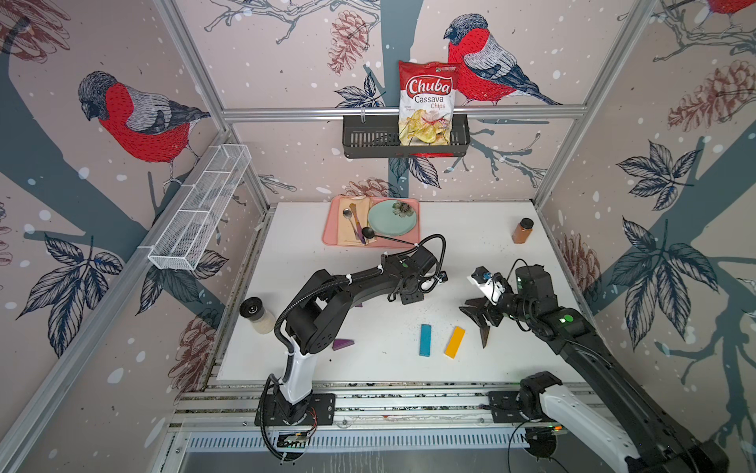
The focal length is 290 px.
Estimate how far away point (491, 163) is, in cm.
114.0
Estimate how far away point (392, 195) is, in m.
1.245
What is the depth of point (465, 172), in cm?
116.5
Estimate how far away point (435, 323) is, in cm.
89.7
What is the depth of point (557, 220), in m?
1.140
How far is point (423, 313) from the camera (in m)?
0.919
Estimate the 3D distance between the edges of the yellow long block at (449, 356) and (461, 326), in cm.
9.6
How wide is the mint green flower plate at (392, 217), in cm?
19.9
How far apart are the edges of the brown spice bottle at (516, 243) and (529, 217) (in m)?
0.110
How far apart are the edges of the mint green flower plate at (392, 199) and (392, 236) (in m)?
0.179
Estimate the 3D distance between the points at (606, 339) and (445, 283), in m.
0.555
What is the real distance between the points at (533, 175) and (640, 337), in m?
0.652
